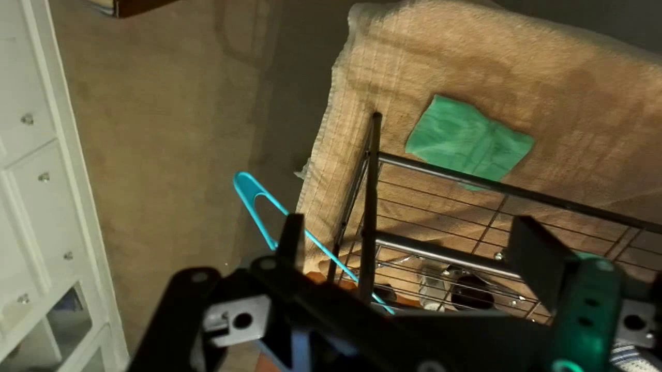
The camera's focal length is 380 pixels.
### Camera-to-spot at (427, 65) range? Tell me briefly.
Depth: 58.3 cm.

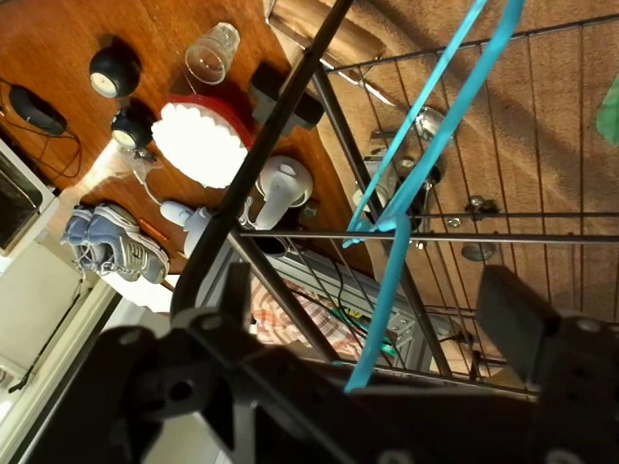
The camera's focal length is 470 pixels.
### Camera-to-spot at (107, 411) range? Tell me briefly.
Depth: 8.4 cm.

